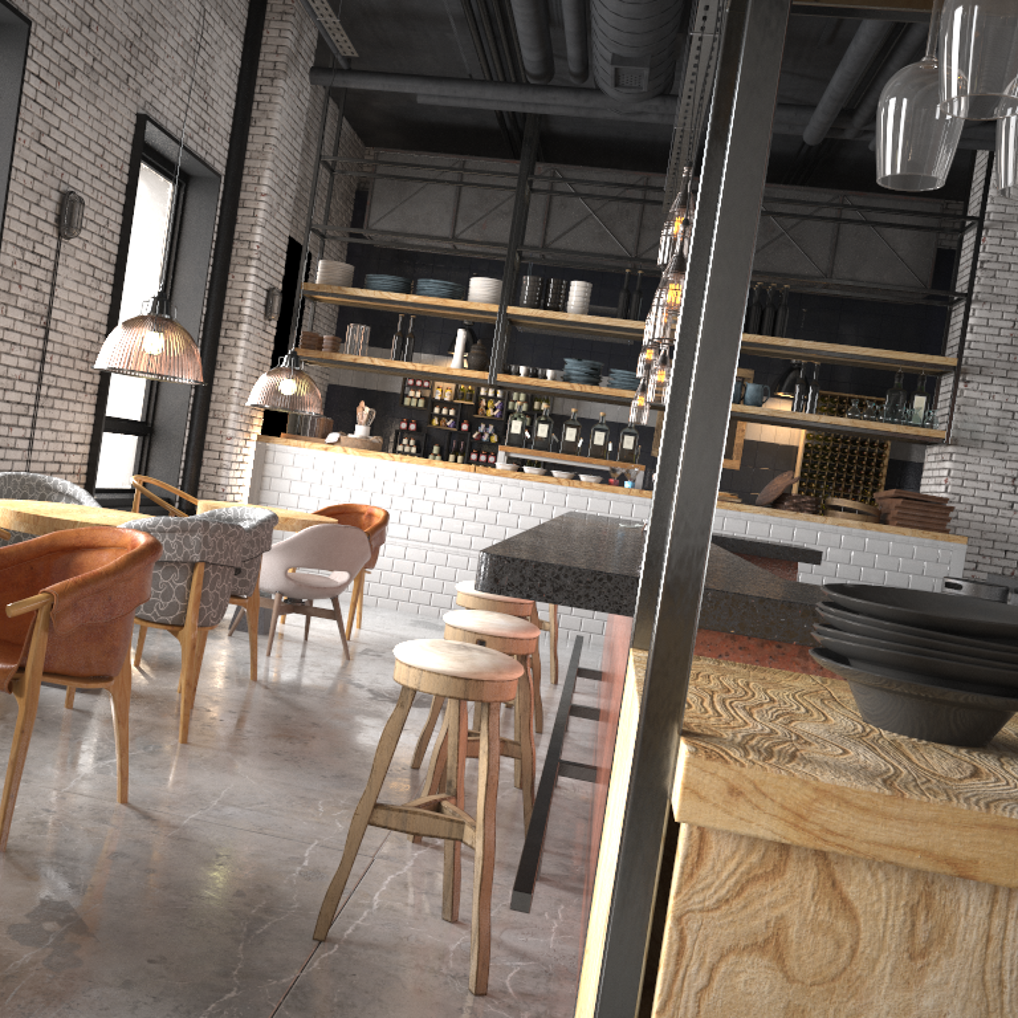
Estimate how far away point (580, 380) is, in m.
10.470
